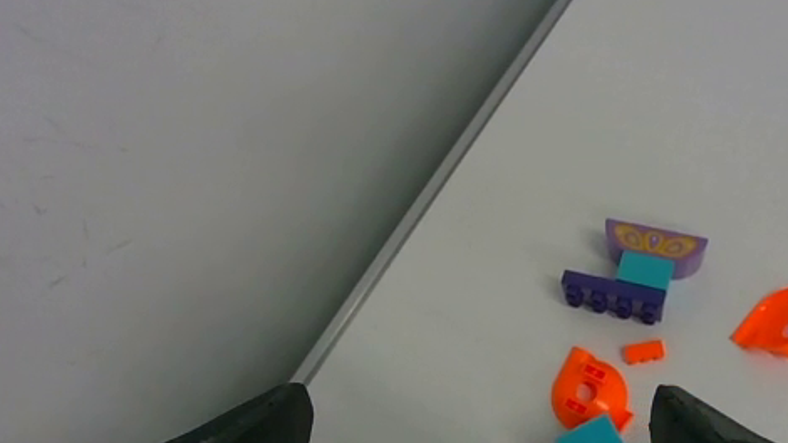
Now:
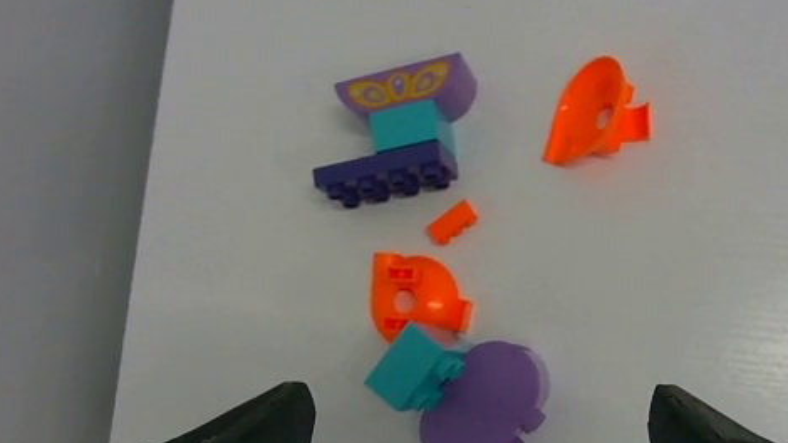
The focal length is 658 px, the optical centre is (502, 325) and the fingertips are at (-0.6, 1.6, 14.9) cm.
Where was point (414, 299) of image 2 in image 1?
[593, 394]
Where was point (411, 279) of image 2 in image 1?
[601, 379]
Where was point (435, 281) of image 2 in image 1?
[613, 387]
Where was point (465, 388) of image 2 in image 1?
out of view
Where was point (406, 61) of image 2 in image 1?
[665, 227]
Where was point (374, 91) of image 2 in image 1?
[634, 236]
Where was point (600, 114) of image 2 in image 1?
out of view
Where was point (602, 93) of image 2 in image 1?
out of view
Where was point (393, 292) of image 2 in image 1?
[578, 382]
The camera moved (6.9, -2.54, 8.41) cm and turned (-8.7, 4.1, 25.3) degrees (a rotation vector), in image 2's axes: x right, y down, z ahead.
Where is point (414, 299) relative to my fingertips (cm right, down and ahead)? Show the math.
In image 1: (593, 394)
Lens distortion: small
Without the rotation = (593, 394) rotated by (8.7, -4.1, -25.3) degrees = (546, 262)
Shift in x = 546 − 414 = 132 px
Pixels from centre = 546 − 502 = 44 px
Depth = (focal length × move right − pixels from centre × move ahead) / shift = (658 × 6.9 − 44 × 8.41) / 132 = (4540.2 − 370.04) / 132 = 4170.16 / 132 = 31.6 cm
Right of the camera = (x − centre x) × depth / focal length = (414 − 502) × 31.6 / 658 = -4.2 cm
Down from the camera = (y − centre y) × depth / focal length = (299 − 325) × 31.6 / 658 = -1.2 cm
Offset = (right, down, depth) − fingertips = (-4.2, -1.2, 31.6) − (-0.6, 1.6, 14.9) = (-3.6, -2.8, 16.7) cm
If I closed now, would that point be between the fingertips? no
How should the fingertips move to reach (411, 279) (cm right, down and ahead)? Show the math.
In image 1: (601, 379)
Lens distortion: small
Without the rotation = (601, 379) rotated by (8.7, -4.1, -25.3) degrees = (547, 245)
Shift in x = 547 − 411 = 136 px
Pixels from centre = 547 − 502 = 45 px
Depth = (focal length × move right − pixels from centre × move ahead) / shift = (658 × 6.9 − 45 × 8.41) / 136 = (4540.2 − 378.45) / 136 = 4161.75 / 136 = 30.6 cm
Right of the camera = (x − centre x) × depth / focal length = (411 − 502) × 30.6 / 658 = -4.2 cm
Down from the camera = (y − centre y) × depth / focal length = (279 − 325) × 30.6 / 658 = -2.1 cm
Offset = (right, down, depth) − fingertips = (-4.2, -2.1, 30.6) − (-0.6, 1.6, 14.9) = (-3.6, -3.7, 15.7) cm
If I closed now, would that point be between the fingertips? no
